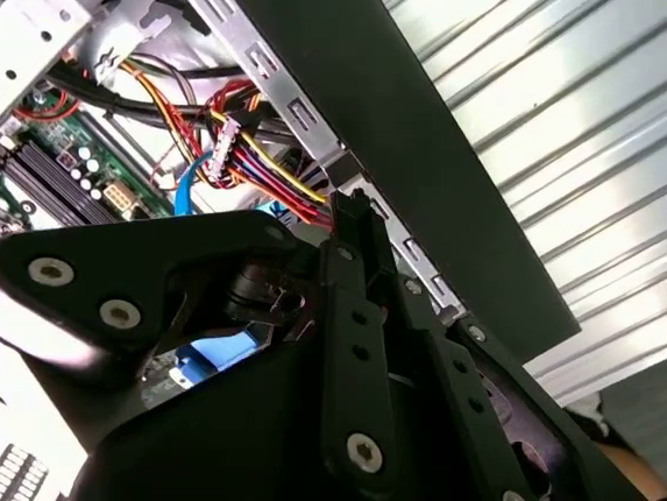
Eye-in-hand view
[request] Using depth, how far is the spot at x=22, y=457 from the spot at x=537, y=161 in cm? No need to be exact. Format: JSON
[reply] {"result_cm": 49}
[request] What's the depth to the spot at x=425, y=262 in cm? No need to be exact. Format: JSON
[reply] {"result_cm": 19}
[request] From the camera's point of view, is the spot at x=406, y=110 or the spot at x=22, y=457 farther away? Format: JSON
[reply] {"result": "spot at x=22, y=457"}
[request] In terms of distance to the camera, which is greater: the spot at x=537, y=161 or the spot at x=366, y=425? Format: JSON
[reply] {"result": "spot at x=537, y=161"}
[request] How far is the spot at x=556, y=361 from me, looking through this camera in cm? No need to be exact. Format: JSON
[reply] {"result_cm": 45}
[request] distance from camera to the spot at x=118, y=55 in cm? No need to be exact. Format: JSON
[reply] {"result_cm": 25}
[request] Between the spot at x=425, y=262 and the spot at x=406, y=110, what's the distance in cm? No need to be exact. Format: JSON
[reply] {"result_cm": 6}
